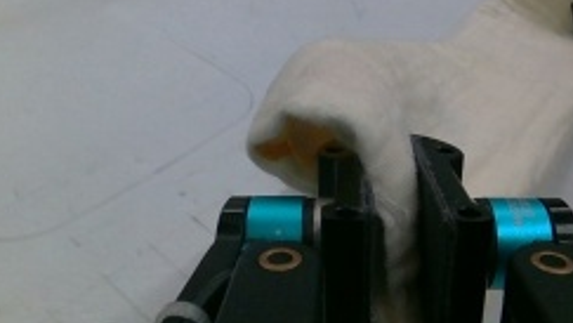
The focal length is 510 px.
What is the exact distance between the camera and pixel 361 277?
8.1 centimetres

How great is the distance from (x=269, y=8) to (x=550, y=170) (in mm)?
215

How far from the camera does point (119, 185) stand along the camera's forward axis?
0.735ft

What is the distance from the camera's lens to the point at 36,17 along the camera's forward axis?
1.084 ft

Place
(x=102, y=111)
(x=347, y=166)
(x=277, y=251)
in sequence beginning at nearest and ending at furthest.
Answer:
(x=277, y=251) → (x=347, y=166) → (x=102, y=111)

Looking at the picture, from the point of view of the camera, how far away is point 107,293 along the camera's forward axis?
0.18m

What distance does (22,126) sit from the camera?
0.823 feet

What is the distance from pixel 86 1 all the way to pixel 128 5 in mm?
28

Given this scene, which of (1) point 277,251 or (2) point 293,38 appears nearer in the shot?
(1) point 277,251

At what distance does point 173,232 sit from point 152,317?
37mm

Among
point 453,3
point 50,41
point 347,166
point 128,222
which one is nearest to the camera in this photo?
point 347,166

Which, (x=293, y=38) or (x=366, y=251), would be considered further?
(x=293, y=38)

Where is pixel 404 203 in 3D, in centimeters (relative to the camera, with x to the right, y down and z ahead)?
(2.3, 0.8, 9.8)

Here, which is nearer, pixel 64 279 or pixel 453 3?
pixel 64 279

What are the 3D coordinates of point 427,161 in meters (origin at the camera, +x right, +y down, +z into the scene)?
(0.028, 0.000, 0.099)

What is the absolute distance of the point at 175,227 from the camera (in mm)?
208

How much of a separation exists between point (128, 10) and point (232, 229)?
11.63 inches

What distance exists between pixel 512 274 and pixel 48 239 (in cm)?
18.0

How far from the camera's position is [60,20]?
33.0 centimetres

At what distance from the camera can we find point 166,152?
241mm

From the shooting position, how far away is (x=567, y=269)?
6.6 centimetres

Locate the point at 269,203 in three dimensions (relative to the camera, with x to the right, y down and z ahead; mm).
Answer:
(-3, 7, 89)

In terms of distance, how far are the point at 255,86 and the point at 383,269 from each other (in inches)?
8.04
